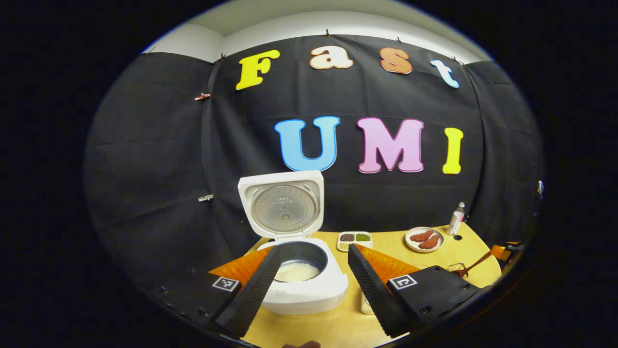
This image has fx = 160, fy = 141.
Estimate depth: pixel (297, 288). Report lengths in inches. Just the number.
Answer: 9.3
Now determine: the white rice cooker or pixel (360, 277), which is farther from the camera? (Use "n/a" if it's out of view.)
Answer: white rice cooker
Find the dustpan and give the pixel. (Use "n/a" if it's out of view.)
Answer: n/a
